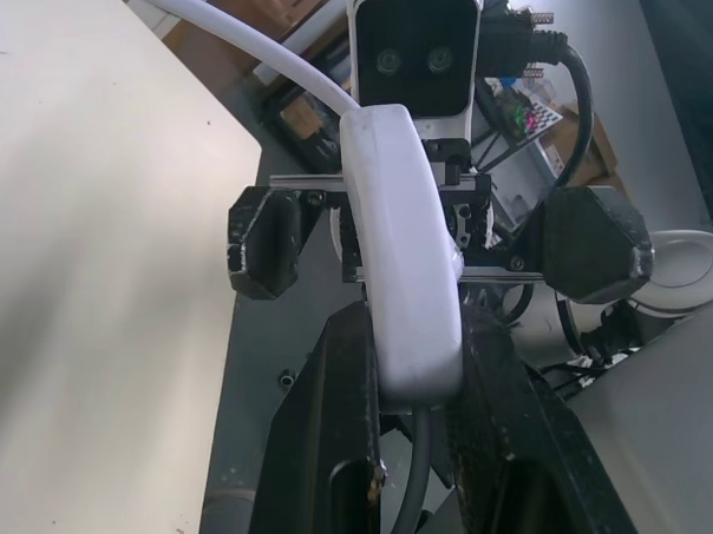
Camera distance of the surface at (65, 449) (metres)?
0.199 metres
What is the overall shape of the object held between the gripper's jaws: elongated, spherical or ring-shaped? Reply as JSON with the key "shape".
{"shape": "elongated"}
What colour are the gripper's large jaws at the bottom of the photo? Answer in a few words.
Black
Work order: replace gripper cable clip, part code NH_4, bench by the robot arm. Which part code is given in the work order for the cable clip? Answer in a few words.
NH_4
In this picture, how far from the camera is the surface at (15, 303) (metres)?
0.217 metres
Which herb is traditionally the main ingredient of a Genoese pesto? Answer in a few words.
Basil
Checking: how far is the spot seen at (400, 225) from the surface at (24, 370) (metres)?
0.204 metres
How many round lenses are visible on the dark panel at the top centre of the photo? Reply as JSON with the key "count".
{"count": 2}
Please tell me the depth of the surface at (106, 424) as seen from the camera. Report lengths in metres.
0.222 metres
